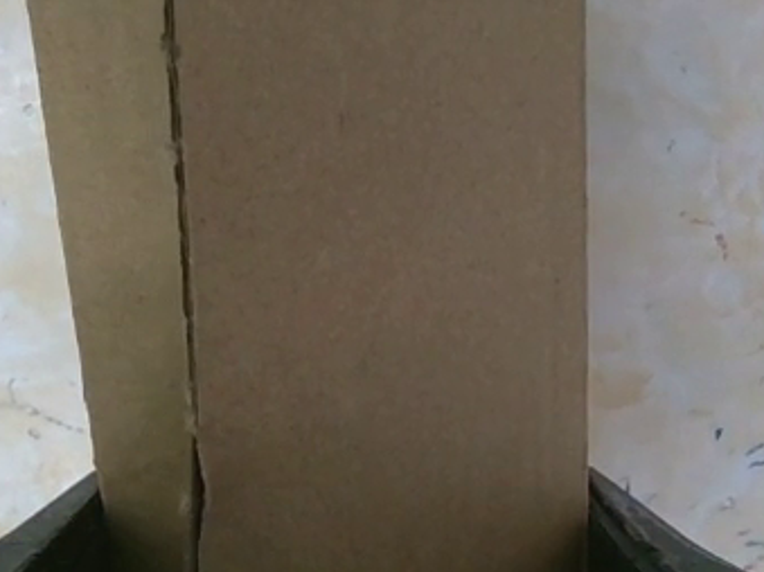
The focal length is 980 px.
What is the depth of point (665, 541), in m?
0.110
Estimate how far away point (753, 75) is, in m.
0.285
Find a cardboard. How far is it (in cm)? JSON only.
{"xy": [314, 104], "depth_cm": 10.0}
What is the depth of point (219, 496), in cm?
10.3
